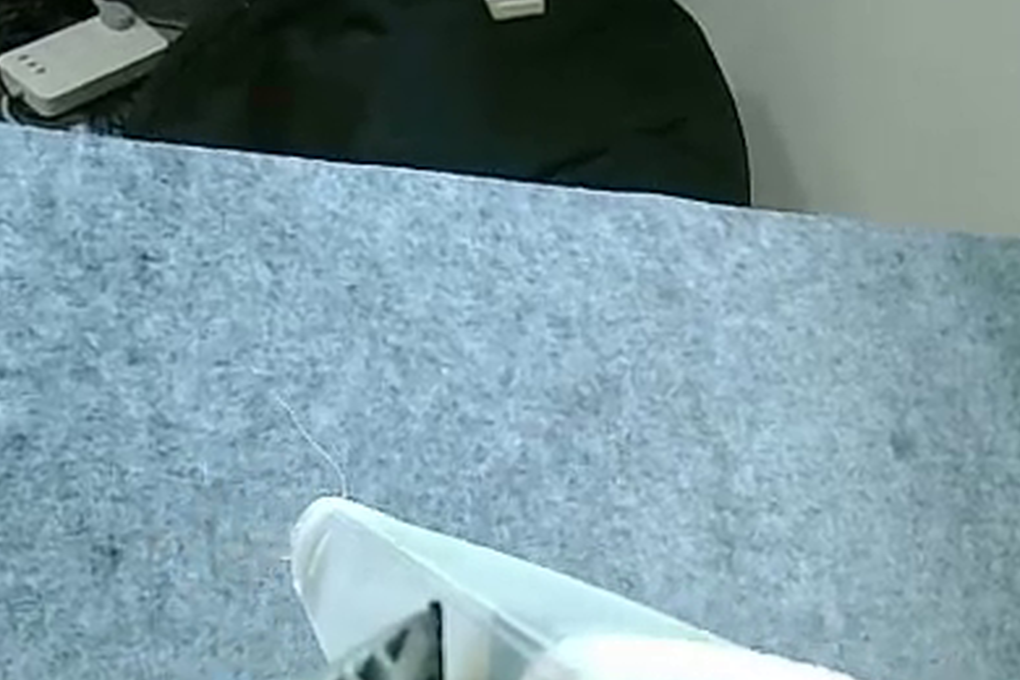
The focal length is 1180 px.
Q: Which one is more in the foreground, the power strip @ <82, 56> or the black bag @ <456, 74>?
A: the black bag
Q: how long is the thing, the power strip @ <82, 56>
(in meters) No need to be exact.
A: ~0.20m
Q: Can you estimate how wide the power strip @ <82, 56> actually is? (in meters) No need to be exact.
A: ~0.09m
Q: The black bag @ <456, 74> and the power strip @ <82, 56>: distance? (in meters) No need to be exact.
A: ~0.80m
